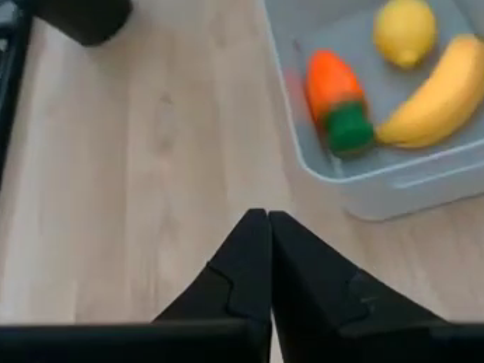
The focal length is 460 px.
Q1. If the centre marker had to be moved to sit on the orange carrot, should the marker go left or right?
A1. right

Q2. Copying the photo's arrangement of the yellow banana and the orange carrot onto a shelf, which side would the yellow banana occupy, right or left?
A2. right

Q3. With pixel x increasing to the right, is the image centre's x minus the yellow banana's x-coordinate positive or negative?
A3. negative

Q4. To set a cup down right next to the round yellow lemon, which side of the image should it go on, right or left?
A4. right

